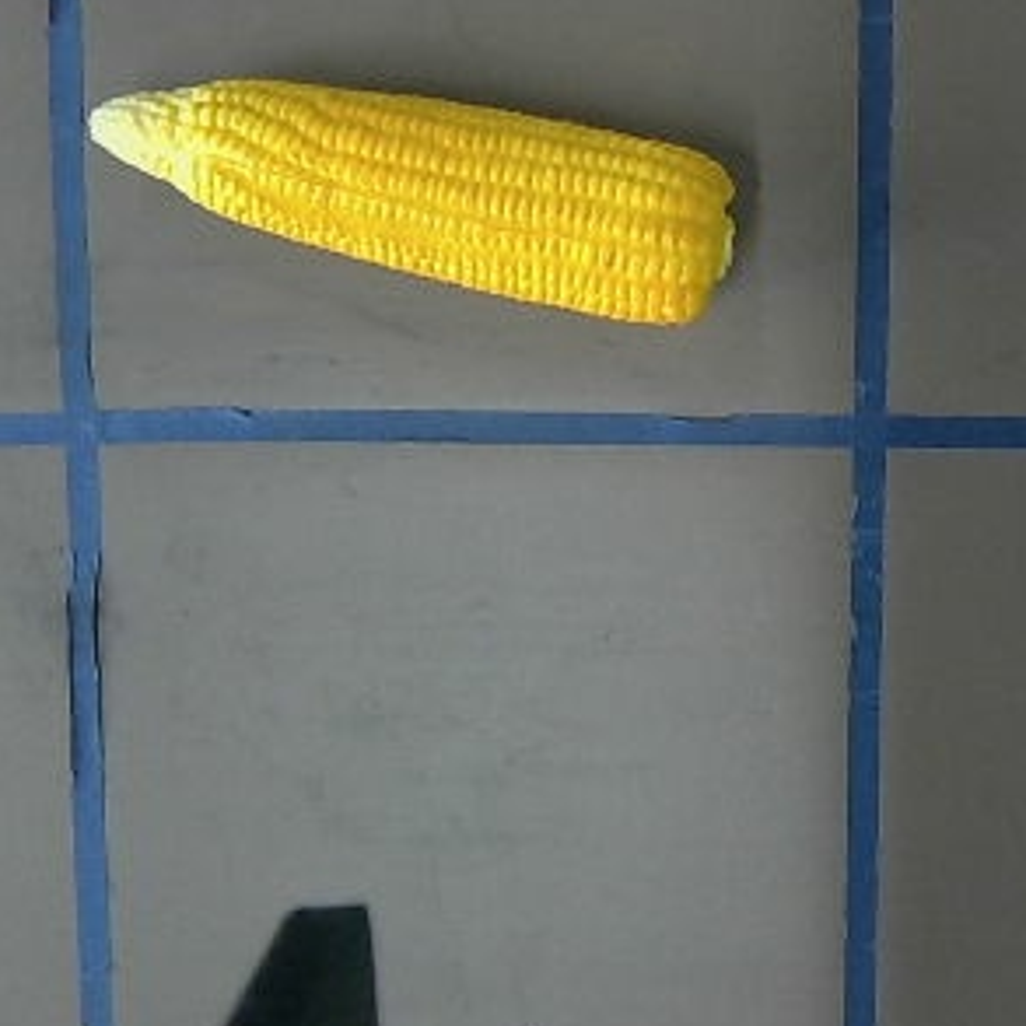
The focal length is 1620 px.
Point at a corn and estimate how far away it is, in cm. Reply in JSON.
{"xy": [555, 211], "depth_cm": 43.5}
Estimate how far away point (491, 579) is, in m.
0.492
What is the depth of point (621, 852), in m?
0.498
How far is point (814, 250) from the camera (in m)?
0.480
